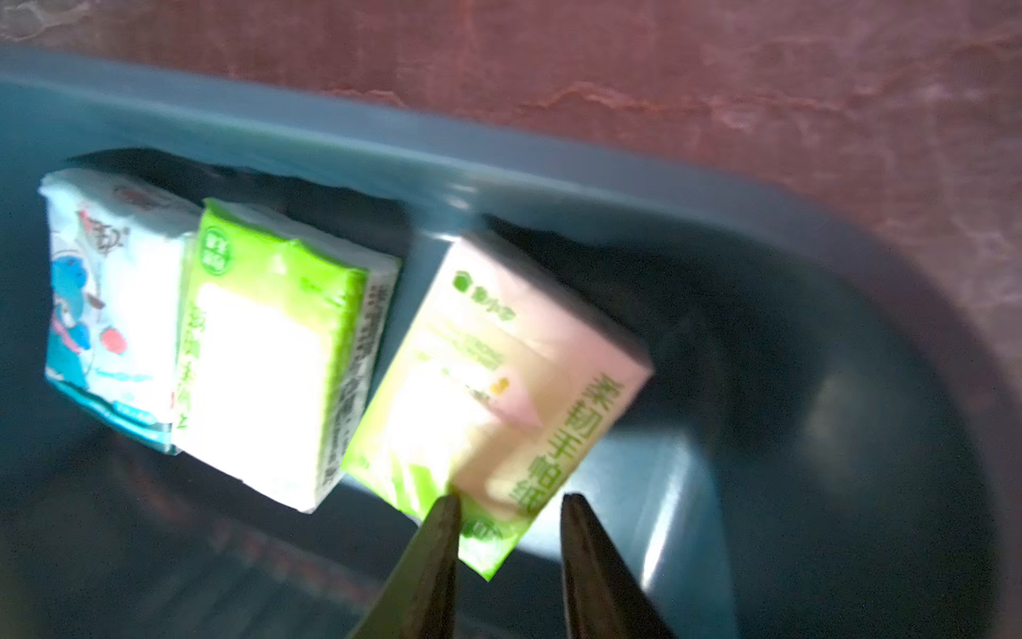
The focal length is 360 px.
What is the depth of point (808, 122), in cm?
9.1
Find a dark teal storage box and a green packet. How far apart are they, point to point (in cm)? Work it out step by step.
Dark teal storage box: at (800, 484), depth ≈ 7.1 cm
Green packet: at (516, 374), depth ≈ 8.4 cm
Difference across the image ≈ 5.9 cm
Depth difference = 8.4 - 7.1 = 1.3 cm
Total distance = sqrt(difference across the image^2 + depth difference^2) = sqrt(5.9^2 + 1.3^2) = 6.0 cm
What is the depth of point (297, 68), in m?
0.116
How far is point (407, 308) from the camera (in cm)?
11.7
